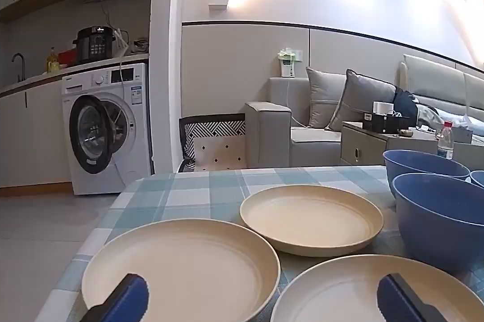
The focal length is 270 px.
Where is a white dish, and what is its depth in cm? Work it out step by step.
Location: (303, 220)
Edge pixels: (243, 220), (383, 220)
Apparent size = 383 - 243 = 140 px
Actual size ≈ 19.3 cm
Depth = focal length · actual size / apparent size = 270 · 19.3 / 140 = 37.2 cm
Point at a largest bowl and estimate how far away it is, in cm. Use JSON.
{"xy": [449, 220], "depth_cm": 21.3}
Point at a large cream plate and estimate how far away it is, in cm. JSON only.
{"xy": [211, 274], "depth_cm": 27.8}
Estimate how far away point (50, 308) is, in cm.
19.7
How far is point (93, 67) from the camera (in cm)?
136.4
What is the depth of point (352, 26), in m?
1.993
